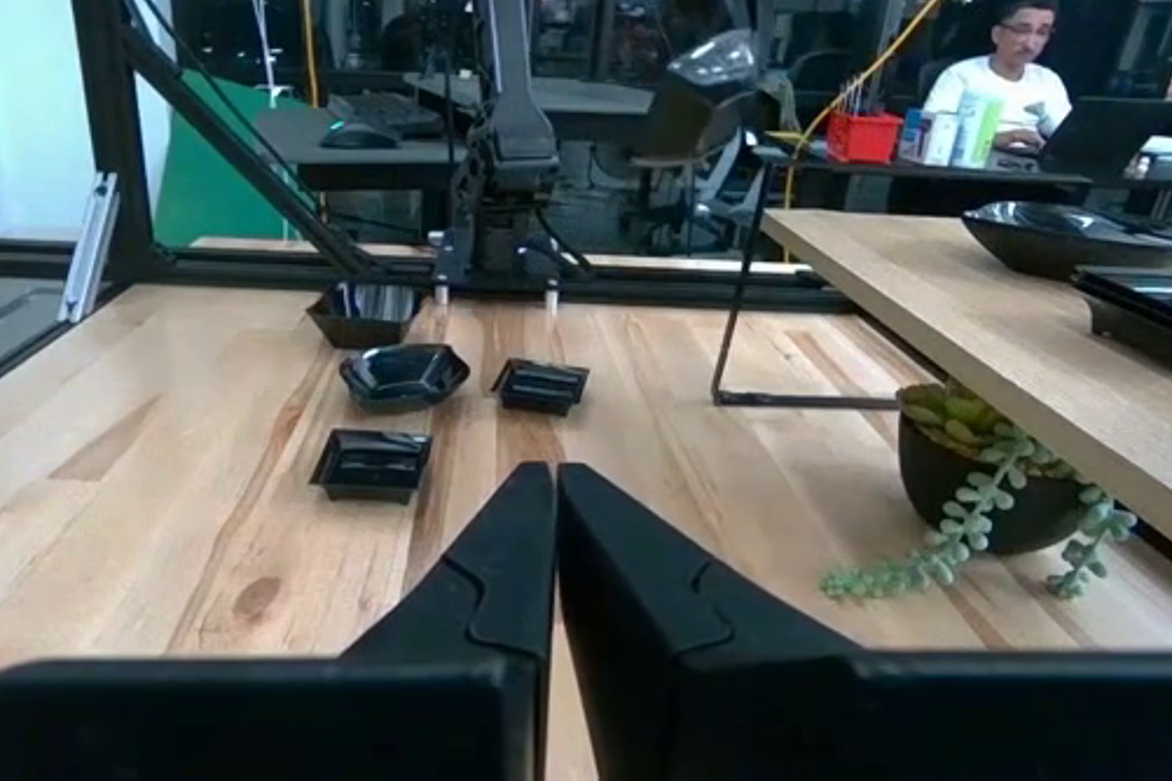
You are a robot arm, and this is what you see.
### To put the glossy black plate @ [405, 379] at the small potted plant, which way in the frame must it move? Select up or down.
A) up
B) down
B

### For the small potted plant, the stationary target, which direction must the glossy black plate @ [405, 379] be moved horizontally in the image?
A) left
B) right
B

